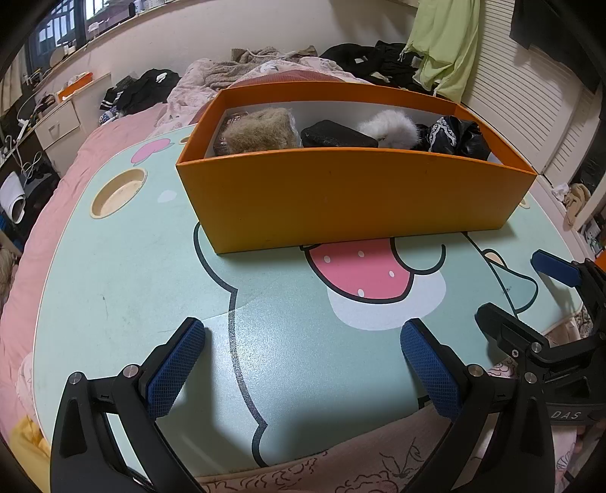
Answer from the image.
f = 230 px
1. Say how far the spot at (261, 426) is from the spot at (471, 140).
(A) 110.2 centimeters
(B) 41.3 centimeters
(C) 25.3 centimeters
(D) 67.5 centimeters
(C) 25.3 centimeters
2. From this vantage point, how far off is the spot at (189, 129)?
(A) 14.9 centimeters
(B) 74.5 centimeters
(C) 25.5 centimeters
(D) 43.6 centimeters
(C) 25.5 centimeters
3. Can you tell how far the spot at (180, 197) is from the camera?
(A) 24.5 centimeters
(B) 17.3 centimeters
(B) 17.3 centimeters
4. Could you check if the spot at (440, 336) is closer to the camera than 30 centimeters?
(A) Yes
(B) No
(A) Yes
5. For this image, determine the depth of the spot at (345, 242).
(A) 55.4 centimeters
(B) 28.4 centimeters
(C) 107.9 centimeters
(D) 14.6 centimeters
(D) 14.6 centimeters
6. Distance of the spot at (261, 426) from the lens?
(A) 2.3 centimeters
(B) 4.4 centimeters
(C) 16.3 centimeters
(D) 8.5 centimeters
(D) 8.5 centimeters
